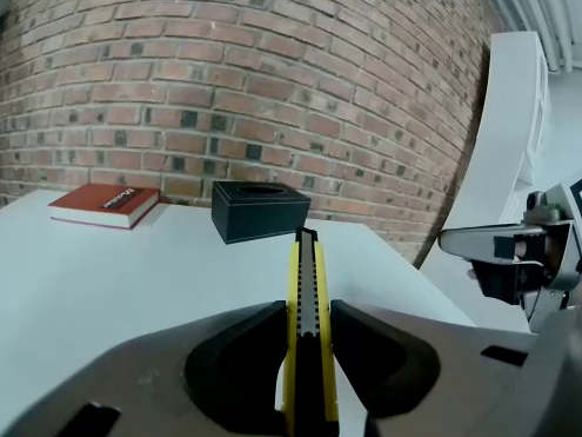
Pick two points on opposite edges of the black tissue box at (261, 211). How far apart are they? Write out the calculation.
Actual size ≈ 13.3 cm
Edges: (261, 181), (261, 238)
Apparent size = 238 − 181 = 57 px
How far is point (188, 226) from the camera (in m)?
0.35
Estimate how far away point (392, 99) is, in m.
0.49
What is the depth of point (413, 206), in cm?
72.7
